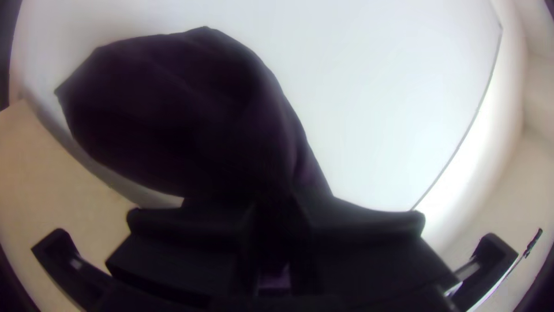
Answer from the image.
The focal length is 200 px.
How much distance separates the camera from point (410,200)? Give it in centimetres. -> It's 58.3 centimetres away.
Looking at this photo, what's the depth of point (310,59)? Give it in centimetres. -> It's 38.9 centimetres away.
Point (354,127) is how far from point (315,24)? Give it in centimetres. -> 25.7 centimetres
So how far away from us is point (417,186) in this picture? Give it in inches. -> Point (417,186) sits about 22.0 inches away.
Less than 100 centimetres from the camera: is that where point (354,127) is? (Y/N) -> Y
